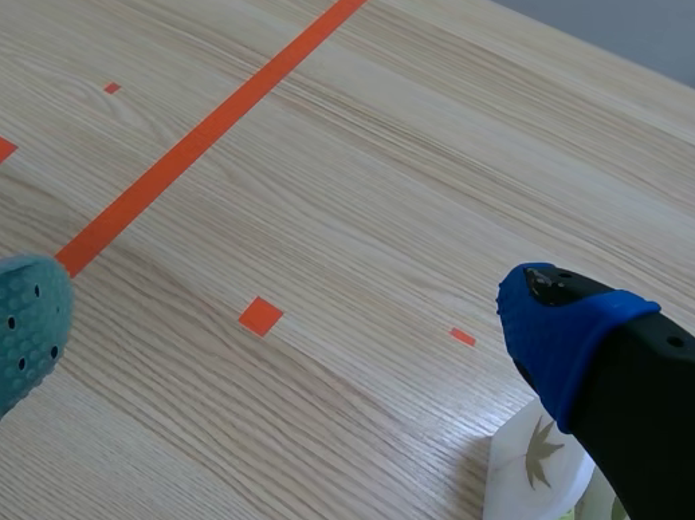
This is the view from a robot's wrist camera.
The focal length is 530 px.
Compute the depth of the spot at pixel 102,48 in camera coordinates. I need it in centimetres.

40.3 cm

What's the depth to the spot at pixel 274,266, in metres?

0.325 m

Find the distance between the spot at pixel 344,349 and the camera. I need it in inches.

12.0 in

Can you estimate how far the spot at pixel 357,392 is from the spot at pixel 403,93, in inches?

9.7 in

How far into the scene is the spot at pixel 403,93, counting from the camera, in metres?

0.420 m

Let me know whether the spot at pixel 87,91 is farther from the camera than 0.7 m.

No

